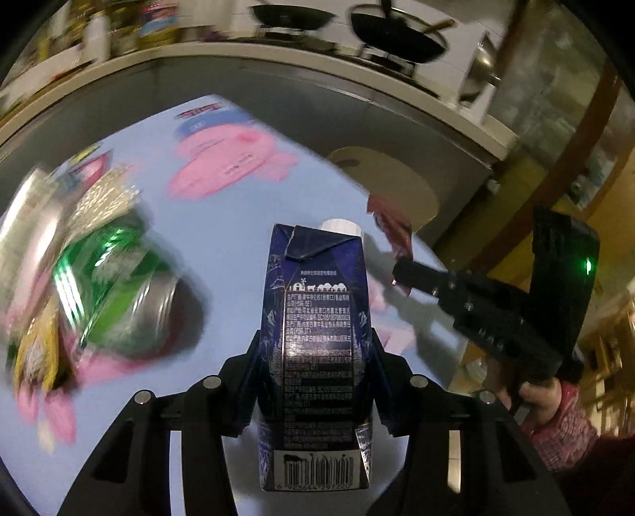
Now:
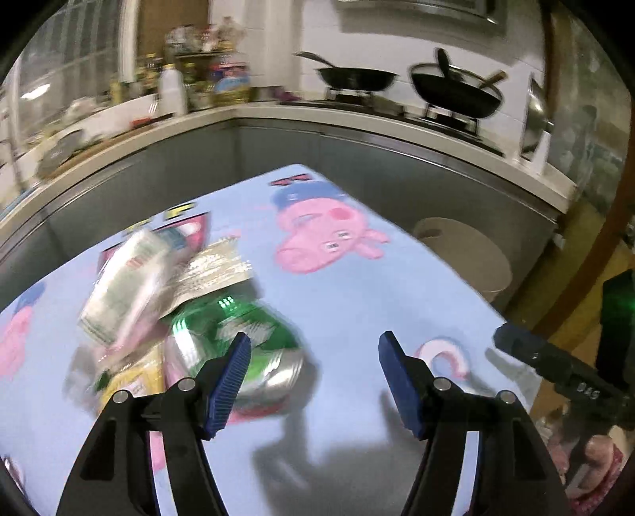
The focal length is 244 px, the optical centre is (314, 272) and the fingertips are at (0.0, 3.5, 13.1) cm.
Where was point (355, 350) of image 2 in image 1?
[241, 273]
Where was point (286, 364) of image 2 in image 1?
[155, 296]
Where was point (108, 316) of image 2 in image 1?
[5, 270]
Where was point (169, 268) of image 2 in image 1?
[65, 213]
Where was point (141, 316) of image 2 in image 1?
[41, 267]
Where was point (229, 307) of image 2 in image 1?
[105, 239]
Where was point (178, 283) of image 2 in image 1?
[69, 226]
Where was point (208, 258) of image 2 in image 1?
[94, 195]
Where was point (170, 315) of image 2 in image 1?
[58, 259]
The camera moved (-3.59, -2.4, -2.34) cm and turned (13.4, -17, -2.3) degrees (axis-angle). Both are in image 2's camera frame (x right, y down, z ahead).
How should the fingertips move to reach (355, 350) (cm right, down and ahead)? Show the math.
Same point in image 1: (241, 273)
Lens distortion: too large to triangulate
Estimated depth ≈ 22.7 cm
Right of the camera ≈ 4.1 cm
Down from the camera ≈ 7.6 cm
From the fingertips = (right, down, depth) - fingertips = (4.1, 7.6, 22.7) - (0.0, 3.5, 13.1) = (4.1, 4.1, 9.6) cm
Between the fingers? no
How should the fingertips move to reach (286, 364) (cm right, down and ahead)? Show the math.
Same point in image 1: (155, 296)
Lens distortion: too large to triangulate
Estimated depth ≈ 16.0 cm
Right of the camera ≈ -1.9 cm
Down from the camera ≈ 6.4 cm
From the fingertips = (right, down, depth) - fingertips = (-1.9, 6.4, 16.0) - (0.0, 3.5, 13.1) = (-1.9, 2.9, 2.9) cm
Between the fingers? no
